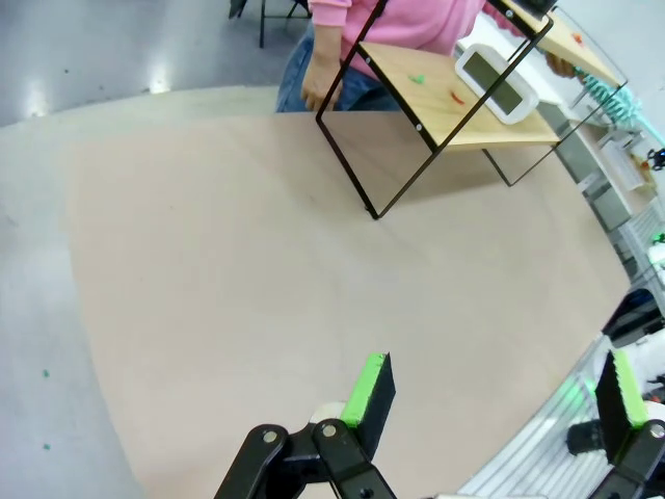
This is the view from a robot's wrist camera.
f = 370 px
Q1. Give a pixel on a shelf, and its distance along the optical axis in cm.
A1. (448,103), 44.6 centimeters

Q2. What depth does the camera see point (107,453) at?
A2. 87.1 centimeters

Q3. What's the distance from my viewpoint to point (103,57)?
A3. 144.4 centimeters

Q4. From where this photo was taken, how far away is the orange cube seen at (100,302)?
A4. I'd need a view that shows the orange cube, and this one doesn't.

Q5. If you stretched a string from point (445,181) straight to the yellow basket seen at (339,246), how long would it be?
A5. I can't see the yellow basket here.

